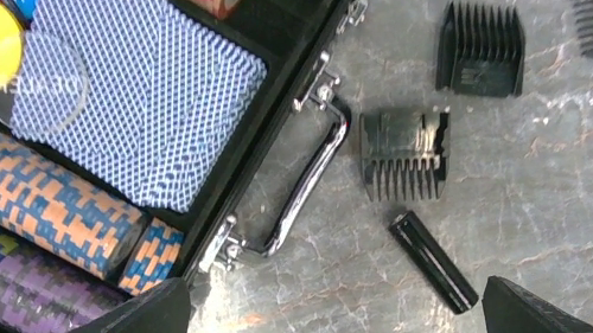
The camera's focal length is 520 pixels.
(1) Hey, how wide's the comb attachment at (483, 39)?
A: 5 cm
B: 2 cm
C: 1 cm
Solution: A
(2) Quick one: depth of the black cylinder?
A: 216 cm
B: 57 cm
C: 29 cm
D: 111 cm
Solution: C
(3) What's the distance from my viewpoint to the comb attachment at (483, 39)?
A: 29 cm
B: 301 cm
C: 138 cm
D: 63 cm
Solution: A
(4) If I'm looking through this camera, how far away is the black tray?
A: 59 cm
B: 13 cm
C: 127 cm
D: 28 cm
Solution: D
